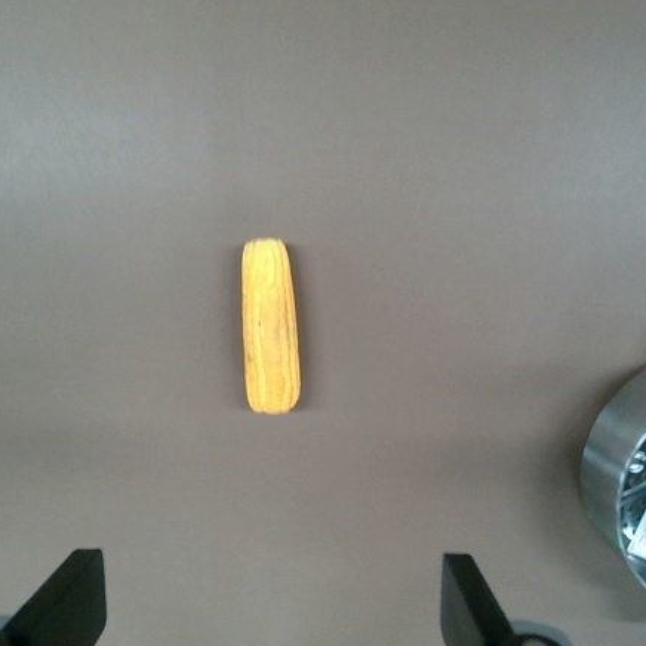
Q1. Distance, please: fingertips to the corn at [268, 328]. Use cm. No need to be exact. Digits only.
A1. 34

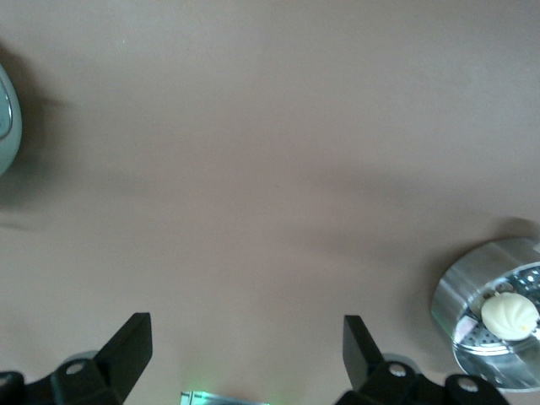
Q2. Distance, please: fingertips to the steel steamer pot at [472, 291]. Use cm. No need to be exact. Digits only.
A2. 43

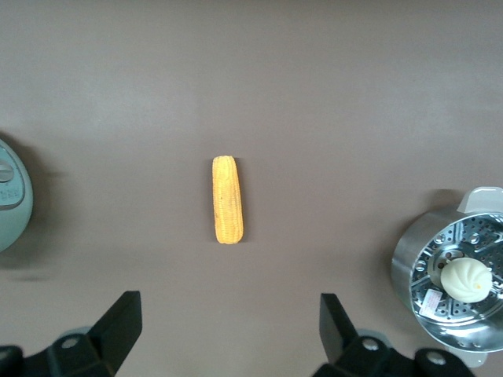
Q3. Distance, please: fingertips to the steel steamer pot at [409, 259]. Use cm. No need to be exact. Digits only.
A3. 43

